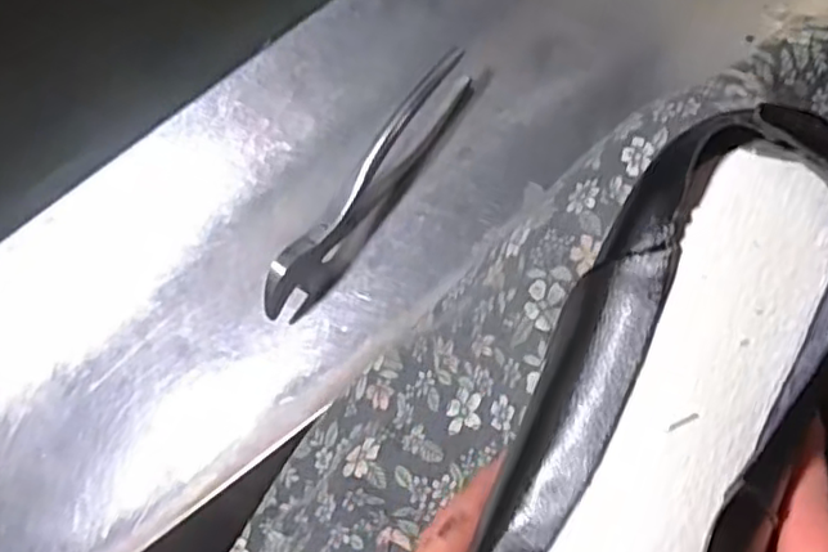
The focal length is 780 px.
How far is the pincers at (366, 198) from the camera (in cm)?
48.1
